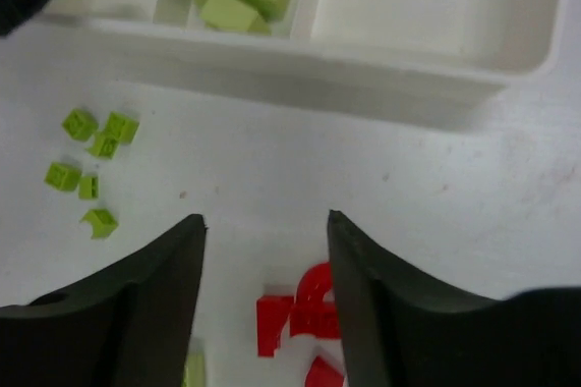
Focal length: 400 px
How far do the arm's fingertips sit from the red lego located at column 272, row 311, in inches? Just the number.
3.9
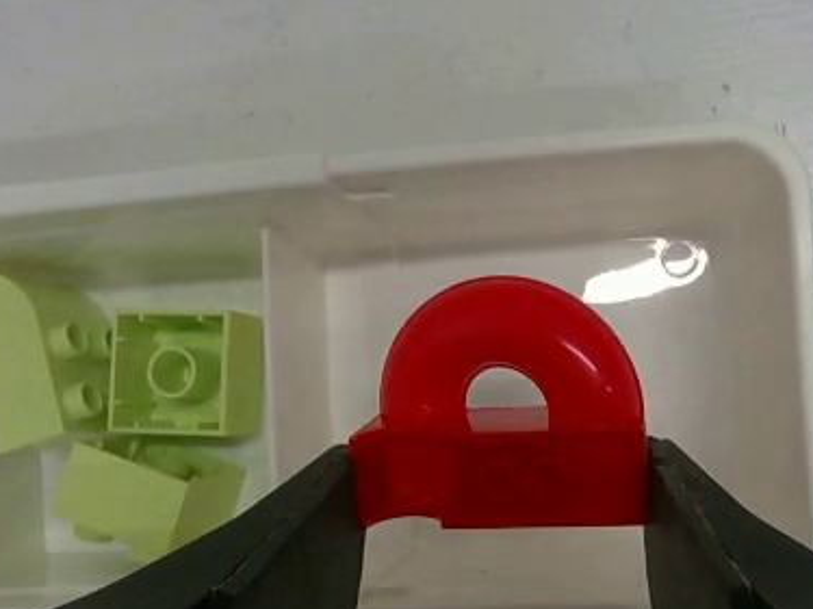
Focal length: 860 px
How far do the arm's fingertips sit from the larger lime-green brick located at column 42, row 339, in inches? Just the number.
5.2
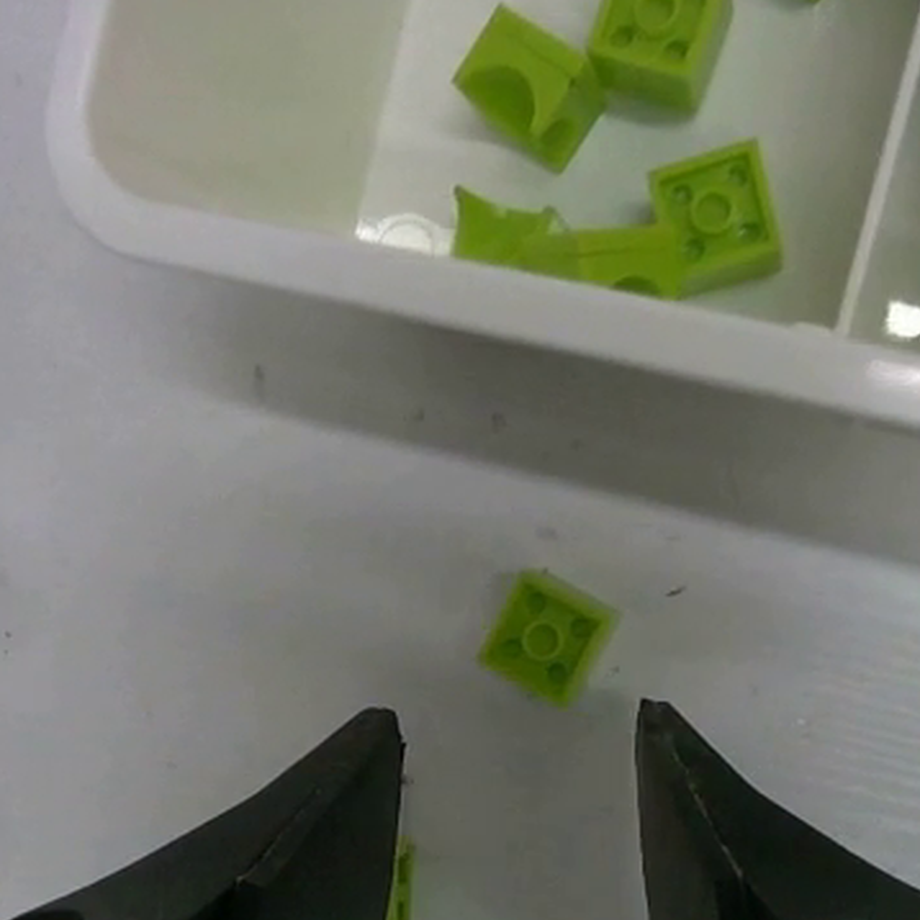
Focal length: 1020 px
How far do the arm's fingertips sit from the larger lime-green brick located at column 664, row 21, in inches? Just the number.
4.0
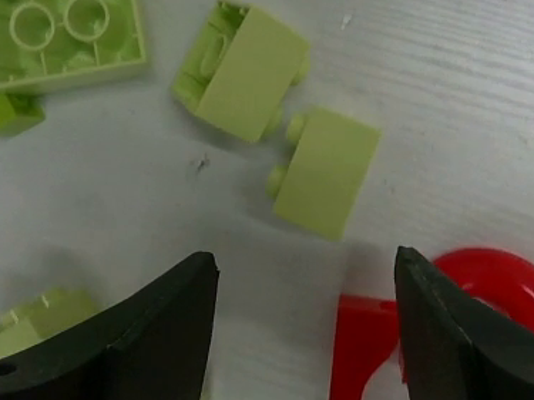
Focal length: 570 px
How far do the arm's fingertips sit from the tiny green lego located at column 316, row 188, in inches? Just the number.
0.8
